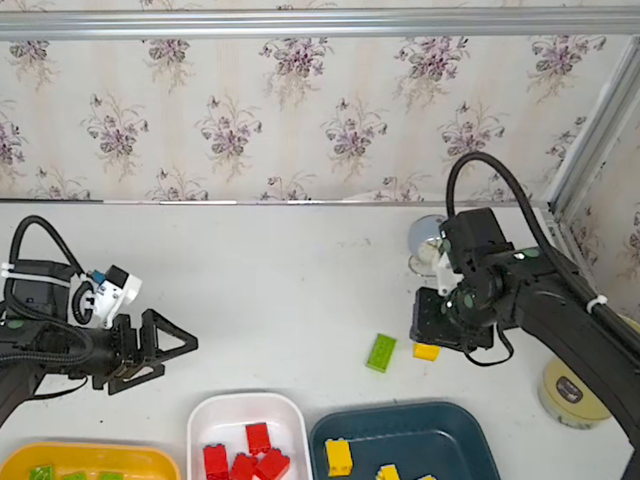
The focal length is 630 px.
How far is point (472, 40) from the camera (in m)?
1.058
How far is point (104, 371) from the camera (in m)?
0.743
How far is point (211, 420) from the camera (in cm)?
89.8
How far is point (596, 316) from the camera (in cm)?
55.8
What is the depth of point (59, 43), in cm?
107.0
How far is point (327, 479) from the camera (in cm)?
88.0
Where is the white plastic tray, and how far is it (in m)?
(253, 454), 0.899 m
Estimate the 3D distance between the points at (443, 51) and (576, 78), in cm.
24.0
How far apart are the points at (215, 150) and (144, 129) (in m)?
0.139
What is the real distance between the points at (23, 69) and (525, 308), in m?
0.910
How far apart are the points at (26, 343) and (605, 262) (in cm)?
104.5
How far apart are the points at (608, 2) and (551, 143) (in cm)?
28.1
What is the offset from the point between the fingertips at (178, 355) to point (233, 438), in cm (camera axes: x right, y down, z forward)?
6.9, 13.6, 10.1
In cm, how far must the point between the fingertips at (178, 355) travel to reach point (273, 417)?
18.7
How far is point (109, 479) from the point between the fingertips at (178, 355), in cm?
21.4
